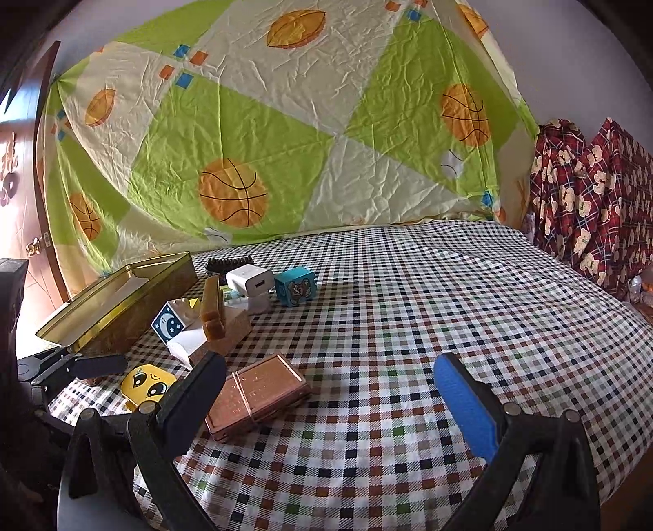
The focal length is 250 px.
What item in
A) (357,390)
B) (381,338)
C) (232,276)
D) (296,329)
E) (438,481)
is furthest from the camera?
(232,276)

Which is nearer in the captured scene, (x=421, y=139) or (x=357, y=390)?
(x=357, y=390)

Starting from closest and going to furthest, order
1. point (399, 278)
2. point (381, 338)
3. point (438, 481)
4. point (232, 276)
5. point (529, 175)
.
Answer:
point (438, 481)
point (381, 338)
point (232, 276)
point (399, 278)
point (529, 175)

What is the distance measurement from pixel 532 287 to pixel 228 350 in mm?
347

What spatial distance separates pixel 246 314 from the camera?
0.236m

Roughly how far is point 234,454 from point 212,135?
54.7cm

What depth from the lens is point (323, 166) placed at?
1.544ft

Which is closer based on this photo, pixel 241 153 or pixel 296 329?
pixel 296 329

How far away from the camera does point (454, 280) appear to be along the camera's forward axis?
285 mm

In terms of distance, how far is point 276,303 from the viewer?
0.955 ft

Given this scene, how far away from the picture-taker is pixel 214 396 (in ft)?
0.302

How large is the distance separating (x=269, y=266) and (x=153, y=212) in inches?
14.62

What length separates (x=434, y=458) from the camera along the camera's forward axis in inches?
4.02

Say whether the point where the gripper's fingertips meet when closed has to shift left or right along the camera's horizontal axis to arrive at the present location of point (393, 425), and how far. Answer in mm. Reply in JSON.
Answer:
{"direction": "right", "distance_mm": 37}

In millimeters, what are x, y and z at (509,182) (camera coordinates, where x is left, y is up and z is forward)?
(-462, 254, 487)

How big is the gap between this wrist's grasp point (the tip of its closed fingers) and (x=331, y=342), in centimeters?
8.6

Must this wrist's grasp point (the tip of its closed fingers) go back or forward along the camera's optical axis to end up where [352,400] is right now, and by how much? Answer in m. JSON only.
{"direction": "forward", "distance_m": 0.023}

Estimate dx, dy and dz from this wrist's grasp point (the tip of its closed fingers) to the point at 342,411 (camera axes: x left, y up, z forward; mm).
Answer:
(-7, -47, 16)

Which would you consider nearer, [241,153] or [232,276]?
[232,276]

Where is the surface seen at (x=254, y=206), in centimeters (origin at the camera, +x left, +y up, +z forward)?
(15.8, 15.8, 49.4)

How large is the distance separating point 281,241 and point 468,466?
0.526m

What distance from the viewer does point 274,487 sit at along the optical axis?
0.323 ft

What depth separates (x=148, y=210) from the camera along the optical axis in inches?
19.18

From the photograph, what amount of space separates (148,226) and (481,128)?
2.783ft

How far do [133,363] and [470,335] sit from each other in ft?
1.095

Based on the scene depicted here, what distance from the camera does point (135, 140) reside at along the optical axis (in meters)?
0.395

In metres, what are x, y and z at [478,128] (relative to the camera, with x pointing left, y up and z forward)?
(-0.341, 0.351, 0.420)
